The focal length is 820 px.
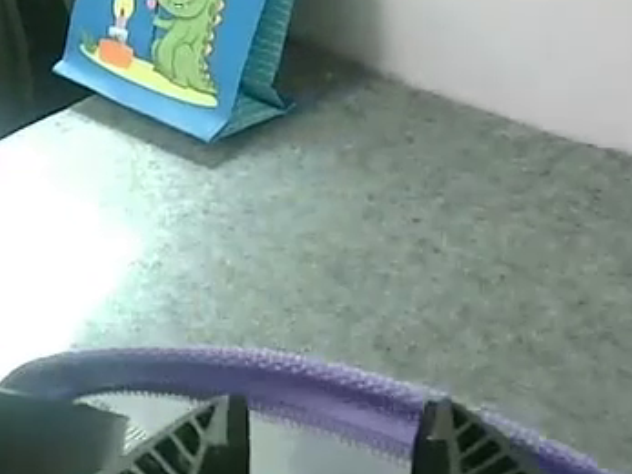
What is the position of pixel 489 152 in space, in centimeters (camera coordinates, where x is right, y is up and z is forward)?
(11.2, 5.5, 53.3)

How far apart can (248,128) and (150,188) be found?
89mm

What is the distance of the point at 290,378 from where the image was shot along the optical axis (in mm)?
159

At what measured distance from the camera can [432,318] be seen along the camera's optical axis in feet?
1.389

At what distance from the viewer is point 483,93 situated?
1.894ft

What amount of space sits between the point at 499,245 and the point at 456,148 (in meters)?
0.103

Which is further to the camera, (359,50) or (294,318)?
(359,50)

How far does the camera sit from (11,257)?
50.9cm

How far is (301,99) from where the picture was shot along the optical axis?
0.619 m

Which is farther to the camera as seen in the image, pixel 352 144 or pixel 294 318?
pixel 352 144

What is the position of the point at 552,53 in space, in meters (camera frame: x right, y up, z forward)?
(0.149, 0.115, 0.519)

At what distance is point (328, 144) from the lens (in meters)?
0.566

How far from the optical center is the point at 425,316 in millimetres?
425

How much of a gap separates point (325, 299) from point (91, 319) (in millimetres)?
130

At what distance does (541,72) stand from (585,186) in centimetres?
8.8

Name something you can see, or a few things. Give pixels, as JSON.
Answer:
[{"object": "purple pouch", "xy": [350, 376]}]

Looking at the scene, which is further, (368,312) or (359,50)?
(359,50)

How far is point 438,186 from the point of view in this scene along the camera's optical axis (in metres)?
0.511
